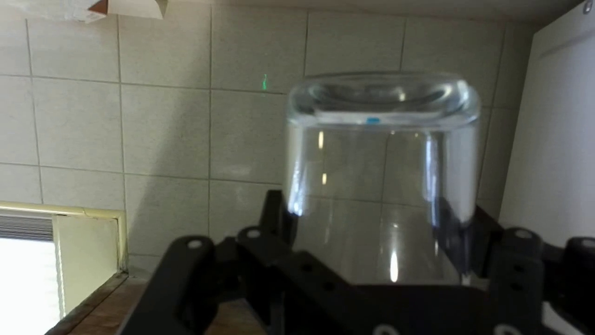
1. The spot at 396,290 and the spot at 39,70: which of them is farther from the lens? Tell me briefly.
The spot at 39,70 is further away.
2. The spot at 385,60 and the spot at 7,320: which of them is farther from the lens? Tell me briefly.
The spot at 7,320 is further away.
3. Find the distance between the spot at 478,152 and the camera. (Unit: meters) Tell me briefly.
0.401 m from the camera.
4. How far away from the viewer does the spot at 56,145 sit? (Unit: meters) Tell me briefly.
Looks like 0.420 m.
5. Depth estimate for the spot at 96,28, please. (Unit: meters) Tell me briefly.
Depth: 0.391 m.
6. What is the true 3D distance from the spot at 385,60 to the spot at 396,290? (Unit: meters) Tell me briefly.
Approximately 0.337 m.
